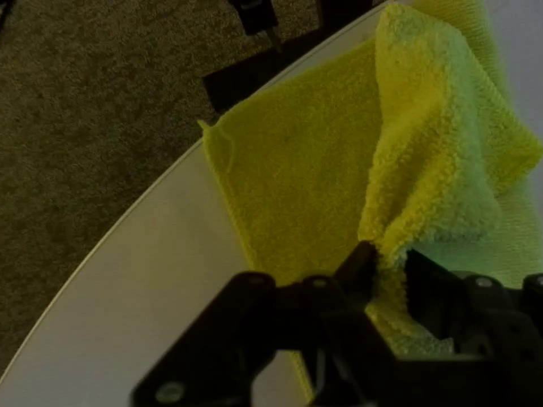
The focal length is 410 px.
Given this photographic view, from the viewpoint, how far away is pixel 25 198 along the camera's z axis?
1156mm

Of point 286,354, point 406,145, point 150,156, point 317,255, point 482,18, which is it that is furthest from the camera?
point 150,156

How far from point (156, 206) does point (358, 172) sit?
0.377 feet

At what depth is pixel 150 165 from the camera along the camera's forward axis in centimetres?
108.1

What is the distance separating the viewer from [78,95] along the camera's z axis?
109.5 centimetres

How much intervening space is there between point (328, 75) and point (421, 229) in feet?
0.315

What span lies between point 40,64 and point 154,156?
1.211ft

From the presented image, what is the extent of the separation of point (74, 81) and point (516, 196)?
112.6cm

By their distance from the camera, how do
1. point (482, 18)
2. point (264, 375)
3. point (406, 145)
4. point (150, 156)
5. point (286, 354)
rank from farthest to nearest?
point (150, 156) > point (482, 18) > point (406, 145) > point (286, 354) > point (264, 375)

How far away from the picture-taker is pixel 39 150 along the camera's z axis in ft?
3.719

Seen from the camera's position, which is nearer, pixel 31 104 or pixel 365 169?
pixel 365 169

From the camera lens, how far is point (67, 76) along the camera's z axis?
1093 mm

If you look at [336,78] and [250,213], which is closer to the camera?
[336,78]

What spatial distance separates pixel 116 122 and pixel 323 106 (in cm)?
98.2

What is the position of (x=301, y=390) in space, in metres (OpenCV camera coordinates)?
(0.008, 0.053, 0.117)

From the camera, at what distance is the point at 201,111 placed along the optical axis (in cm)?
103.7

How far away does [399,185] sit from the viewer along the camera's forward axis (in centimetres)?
15.8

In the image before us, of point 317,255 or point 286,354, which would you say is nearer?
point 286,354

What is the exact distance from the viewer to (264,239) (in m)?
0.230

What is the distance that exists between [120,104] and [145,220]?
0.924 metres

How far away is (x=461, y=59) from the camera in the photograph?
15.5 cm

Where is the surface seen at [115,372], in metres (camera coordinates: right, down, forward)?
(-0.096, 0.104, 0.265)

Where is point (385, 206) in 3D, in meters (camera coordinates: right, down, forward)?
(0.045, 0.001, 0.160)
